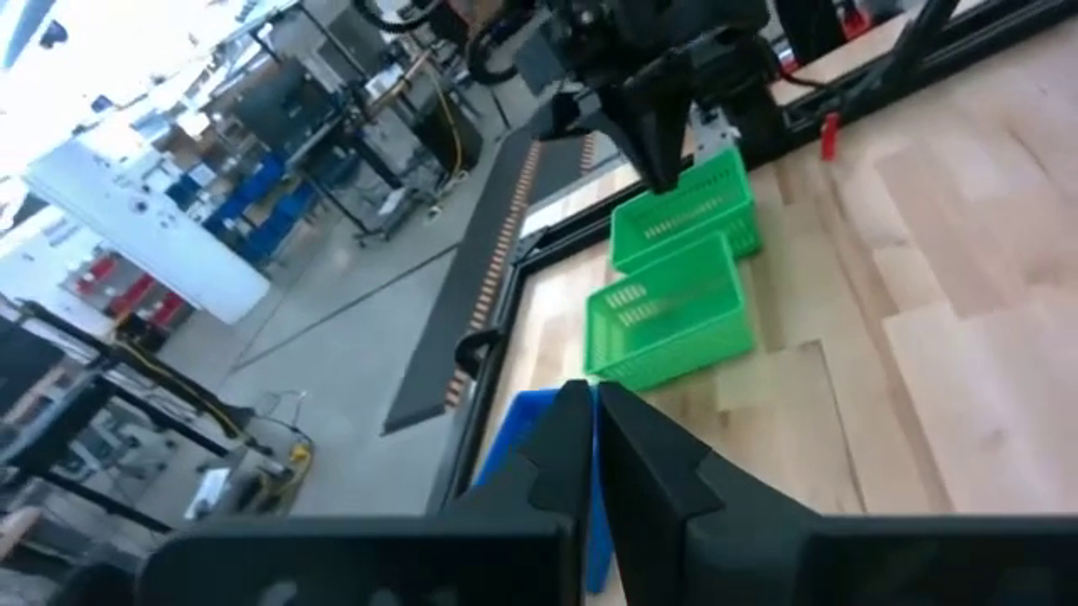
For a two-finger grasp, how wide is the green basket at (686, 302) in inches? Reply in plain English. Just about 6.2 in.
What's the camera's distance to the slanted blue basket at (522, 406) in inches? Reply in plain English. Looks like 19.4 in.
